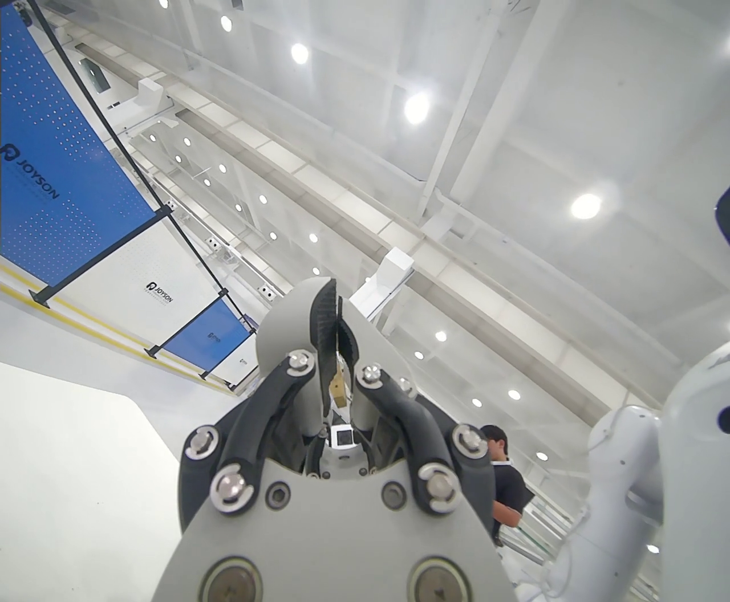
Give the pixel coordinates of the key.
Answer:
[339,393]

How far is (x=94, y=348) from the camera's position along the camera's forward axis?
2002 millimetres

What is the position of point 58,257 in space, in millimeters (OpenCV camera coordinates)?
(-2010, -324, 1772)

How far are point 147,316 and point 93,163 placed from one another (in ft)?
5.248

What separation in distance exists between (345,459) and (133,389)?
2597mm

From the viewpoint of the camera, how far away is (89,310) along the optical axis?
2.213 metres

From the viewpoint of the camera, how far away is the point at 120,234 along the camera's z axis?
2029mm

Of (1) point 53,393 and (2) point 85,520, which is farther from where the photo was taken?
(1) point 53,393

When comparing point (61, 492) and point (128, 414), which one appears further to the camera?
point (128, 414)

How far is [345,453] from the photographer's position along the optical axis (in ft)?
0.657

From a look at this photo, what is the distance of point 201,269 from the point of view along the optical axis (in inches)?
114.38

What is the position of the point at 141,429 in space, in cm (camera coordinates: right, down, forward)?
(-41.3, 25.5, 53.1)

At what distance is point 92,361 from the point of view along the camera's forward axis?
185.6cm

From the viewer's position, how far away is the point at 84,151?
60.16 inches

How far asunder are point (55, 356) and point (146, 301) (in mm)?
1177

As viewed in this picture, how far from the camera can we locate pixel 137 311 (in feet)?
8.552

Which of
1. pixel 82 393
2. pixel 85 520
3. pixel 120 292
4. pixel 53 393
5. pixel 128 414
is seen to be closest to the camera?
pixel 85 520

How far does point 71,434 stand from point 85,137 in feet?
6.604
